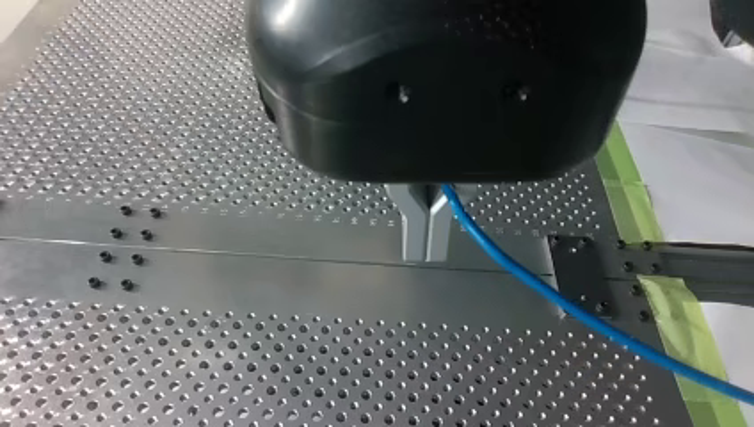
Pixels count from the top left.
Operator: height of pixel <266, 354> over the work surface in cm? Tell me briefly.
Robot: Relative to the work surface, the height of pixel <266, 354> is 0.0 cm.
